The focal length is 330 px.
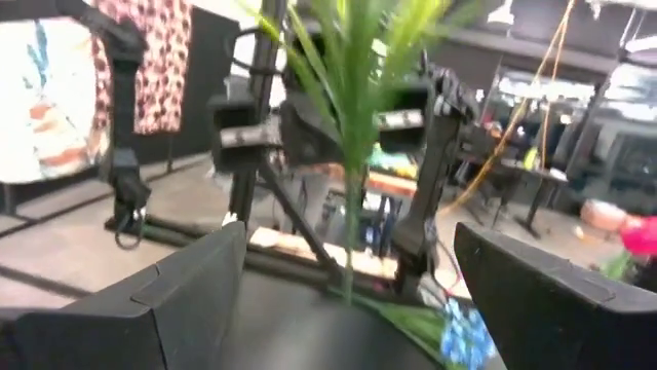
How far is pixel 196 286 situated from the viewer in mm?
74

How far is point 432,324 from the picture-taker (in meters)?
0.616

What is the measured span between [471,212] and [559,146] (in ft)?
5.100

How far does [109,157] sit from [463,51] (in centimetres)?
464.6

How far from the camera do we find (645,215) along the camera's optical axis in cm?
435.7

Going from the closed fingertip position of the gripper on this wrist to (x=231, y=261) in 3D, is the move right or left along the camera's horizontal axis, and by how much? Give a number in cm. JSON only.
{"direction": "left", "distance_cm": 3.7}

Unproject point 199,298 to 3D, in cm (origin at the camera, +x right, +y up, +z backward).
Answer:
(-2.9, -2.6, -7.5)

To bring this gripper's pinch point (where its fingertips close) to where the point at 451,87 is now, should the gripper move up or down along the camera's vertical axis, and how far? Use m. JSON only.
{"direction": "up", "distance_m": 0.167}

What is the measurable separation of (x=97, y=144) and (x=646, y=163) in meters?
6.201

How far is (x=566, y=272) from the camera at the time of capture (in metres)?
0.071

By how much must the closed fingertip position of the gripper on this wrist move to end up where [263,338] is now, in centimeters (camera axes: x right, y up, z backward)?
(-10.9, -22.2, -40.5)

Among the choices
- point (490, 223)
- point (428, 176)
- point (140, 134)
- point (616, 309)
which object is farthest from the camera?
point (490, 223)

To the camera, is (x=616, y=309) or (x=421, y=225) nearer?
(x=616, y=309)

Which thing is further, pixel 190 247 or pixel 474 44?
pixel 474 44

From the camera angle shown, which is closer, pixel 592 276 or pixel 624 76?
pixel 592 276

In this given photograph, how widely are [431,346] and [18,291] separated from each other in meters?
1.903

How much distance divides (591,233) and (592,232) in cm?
8.0

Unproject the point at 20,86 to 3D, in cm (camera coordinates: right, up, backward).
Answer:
(-186.7, 58.0, -201.5)

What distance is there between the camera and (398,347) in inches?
21.93

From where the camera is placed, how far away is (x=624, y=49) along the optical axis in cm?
403.7

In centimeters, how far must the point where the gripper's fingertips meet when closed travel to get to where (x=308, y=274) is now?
60.4

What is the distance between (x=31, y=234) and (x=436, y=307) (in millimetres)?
2416

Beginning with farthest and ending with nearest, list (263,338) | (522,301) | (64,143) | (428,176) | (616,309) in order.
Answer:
(64,143), (428,176), (263,338), (522,301), (616,309)

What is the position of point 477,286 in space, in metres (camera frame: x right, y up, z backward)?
(0.043, -0.029, -0.094)

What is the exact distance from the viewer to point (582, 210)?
460.0cm

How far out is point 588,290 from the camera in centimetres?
6.3

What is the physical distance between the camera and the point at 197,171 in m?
3.929
